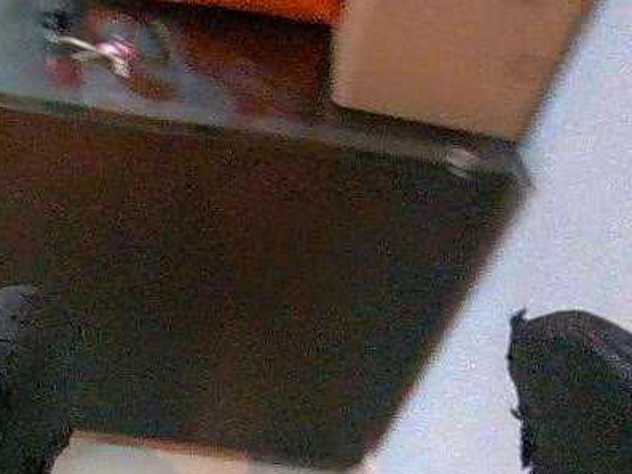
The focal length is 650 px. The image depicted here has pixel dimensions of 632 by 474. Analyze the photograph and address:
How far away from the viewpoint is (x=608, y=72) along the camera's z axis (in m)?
0.486

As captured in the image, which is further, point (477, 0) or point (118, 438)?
point (118, 438)

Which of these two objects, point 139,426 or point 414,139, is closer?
point 414,139

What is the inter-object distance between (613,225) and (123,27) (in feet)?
1.481

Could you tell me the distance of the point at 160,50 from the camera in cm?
58.8

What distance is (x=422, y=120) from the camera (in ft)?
1.905

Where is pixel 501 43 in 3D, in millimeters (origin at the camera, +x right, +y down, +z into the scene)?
(144, -151, 532)

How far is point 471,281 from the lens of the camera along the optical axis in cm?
63.8

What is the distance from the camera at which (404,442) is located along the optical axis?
802mm

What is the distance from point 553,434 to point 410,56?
48.2cm

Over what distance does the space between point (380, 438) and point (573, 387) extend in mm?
806

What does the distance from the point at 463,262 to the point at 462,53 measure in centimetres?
19.0

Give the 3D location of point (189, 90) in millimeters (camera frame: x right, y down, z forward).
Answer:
(-109, -125, 550)

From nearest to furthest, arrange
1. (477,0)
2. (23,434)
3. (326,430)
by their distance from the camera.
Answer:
(23,434) < (477,0) < (326,430)

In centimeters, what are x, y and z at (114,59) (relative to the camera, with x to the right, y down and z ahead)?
(-17.8, -15.6, 56.2)

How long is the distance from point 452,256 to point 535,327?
1.709ft

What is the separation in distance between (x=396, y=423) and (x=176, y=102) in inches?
19.96

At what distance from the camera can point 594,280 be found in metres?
0.463

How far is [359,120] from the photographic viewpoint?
566 mm

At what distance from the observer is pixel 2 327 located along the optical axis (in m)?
0.077

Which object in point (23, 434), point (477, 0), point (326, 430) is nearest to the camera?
point (23, 434)

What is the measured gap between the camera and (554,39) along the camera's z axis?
0.529 m
